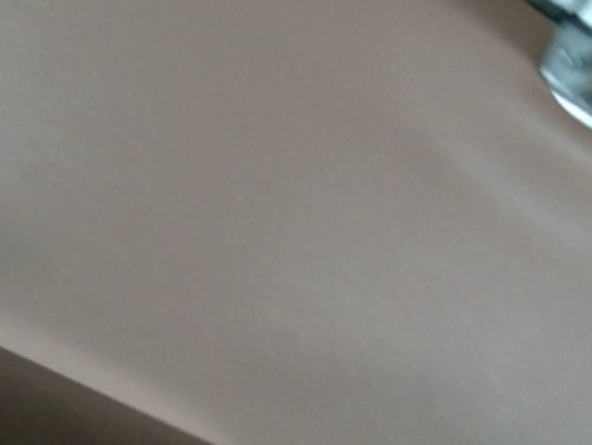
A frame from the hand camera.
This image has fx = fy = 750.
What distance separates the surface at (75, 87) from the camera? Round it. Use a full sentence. The distance from the camera to the surface at (75, 87) is 44 centimetres.
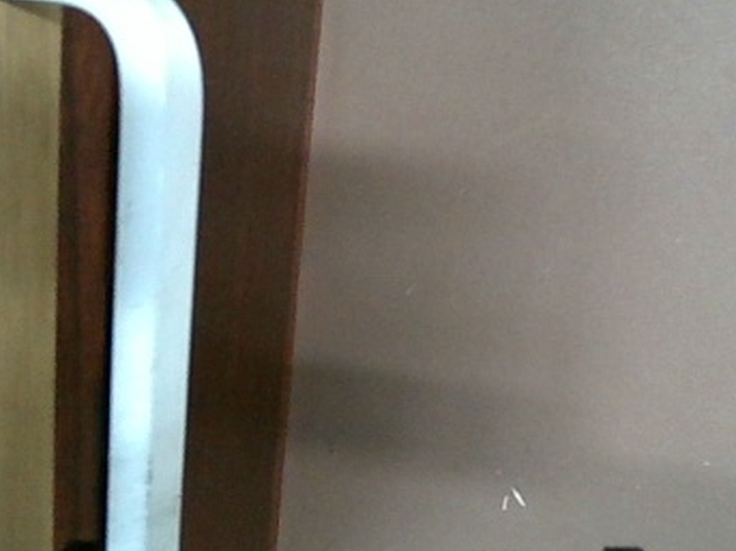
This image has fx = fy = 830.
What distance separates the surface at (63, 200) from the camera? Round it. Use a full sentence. The distance from the camera to the surface at (63, 200) is 15 centimetres.
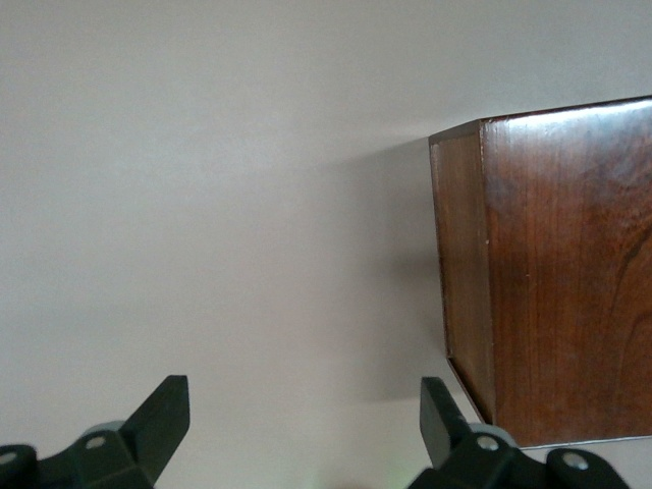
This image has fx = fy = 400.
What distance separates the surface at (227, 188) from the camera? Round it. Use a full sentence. The distance from the camera to the surface at (227, 188) is 59 centimetres.
